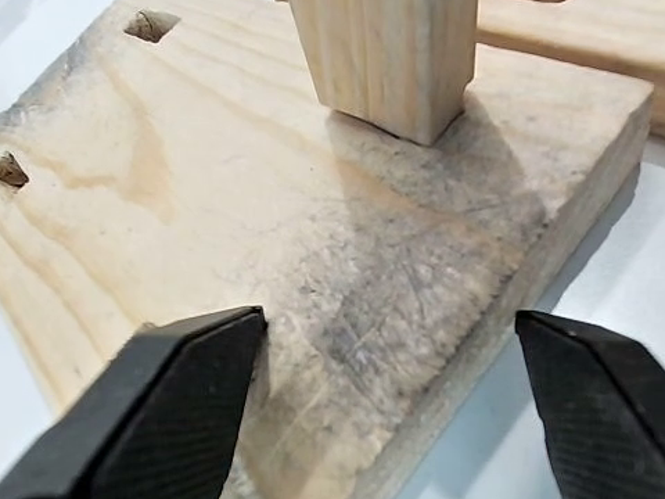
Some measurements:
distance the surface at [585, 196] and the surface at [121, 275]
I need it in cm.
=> They're about 12.9 cm apart.
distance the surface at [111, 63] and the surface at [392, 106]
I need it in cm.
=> They're about 14.8 cm apart.
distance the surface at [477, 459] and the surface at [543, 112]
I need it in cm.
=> They're about 8.8 cm apart.
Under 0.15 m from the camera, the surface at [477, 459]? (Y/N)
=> Y
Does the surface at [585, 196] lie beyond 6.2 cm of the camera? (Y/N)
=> Y
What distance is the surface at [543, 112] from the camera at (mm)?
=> About 103 mm.
